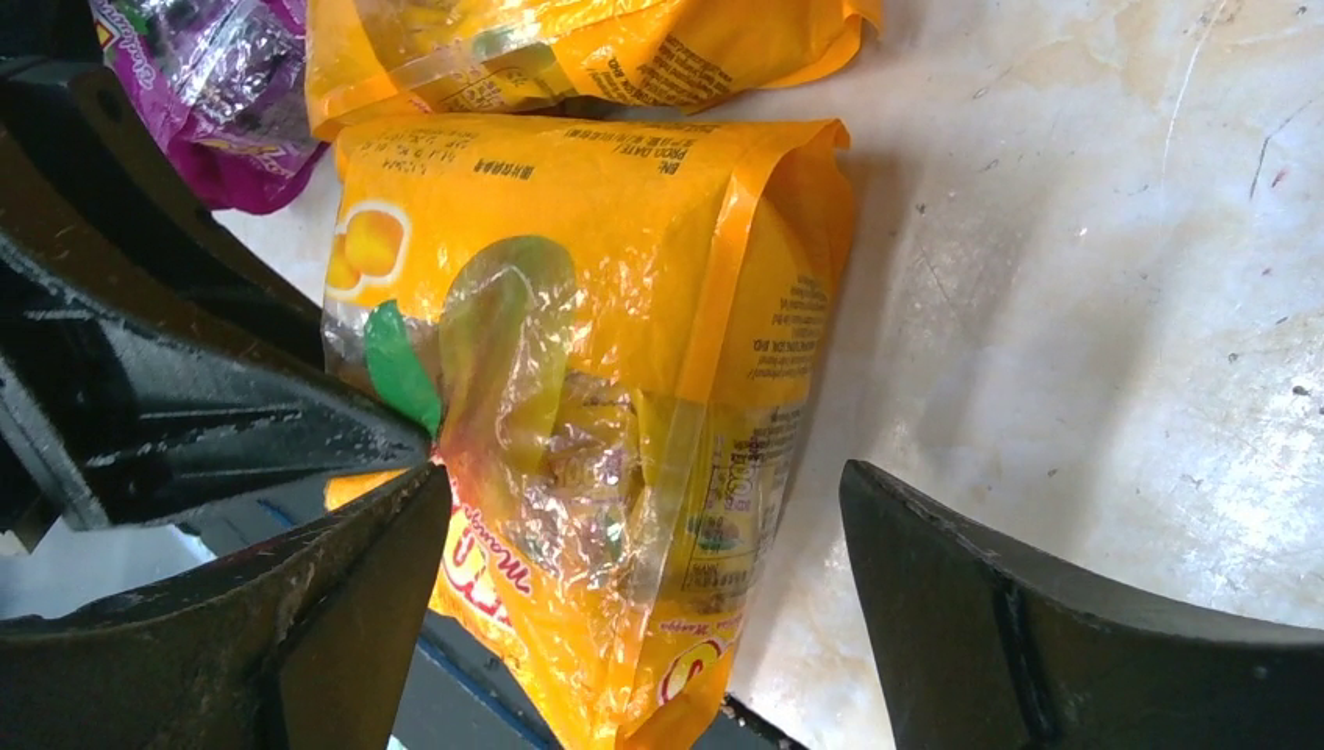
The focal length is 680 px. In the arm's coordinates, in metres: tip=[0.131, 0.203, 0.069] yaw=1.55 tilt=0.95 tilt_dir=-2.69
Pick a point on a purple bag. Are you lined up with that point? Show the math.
Purple bag: at (205, 55)
Going straight down, the gripper lands at: (644, 472)
Offset right in the picture ≈ -0.196 m
Offset up in the picture ≈ 0.133 m
Picture right, in the arm's axes = (cos(yaw), sin(yaw)) = (cos(1.55), sin(1.55)) = (0.021, 1.000)
Picture up, in the arm's axes = (-sin(yaw), cos(yaw)) = (-1.000, 0.021)
Move = offset right × picture right + offset up × picture up = -0.196 × (0.021, 1.000) + 0.133 × (-1.000, 0.021) = (-0.137, -0.193) m
New position = tip + move = (0.131, 0.203) + (-0.137, -0.193) = (-0.006, 0.010) m
Distance to move = √((-0.137)² + (-0.193)²) = 0.237 m
Lined up (within 0.02 m)? 0.237 ≥ 0.02, so no
